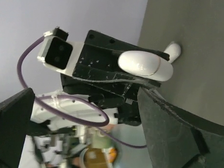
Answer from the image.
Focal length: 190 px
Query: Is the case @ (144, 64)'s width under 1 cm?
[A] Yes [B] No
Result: B
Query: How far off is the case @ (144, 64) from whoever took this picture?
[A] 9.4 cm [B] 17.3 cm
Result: B
